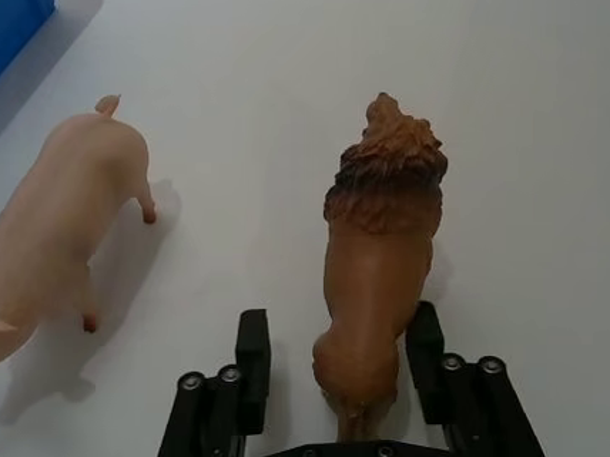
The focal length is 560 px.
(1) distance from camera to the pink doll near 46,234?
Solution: 6.2 in
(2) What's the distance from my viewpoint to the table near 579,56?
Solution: 10.4 in
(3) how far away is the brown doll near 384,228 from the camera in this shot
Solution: 6.0 in
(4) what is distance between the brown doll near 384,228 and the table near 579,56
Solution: 7.2 in
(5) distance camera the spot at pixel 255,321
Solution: 6.5 in
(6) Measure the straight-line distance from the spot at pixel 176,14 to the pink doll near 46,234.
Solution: 6.5 in
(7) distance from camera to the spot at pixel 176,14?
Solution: 11.0 in
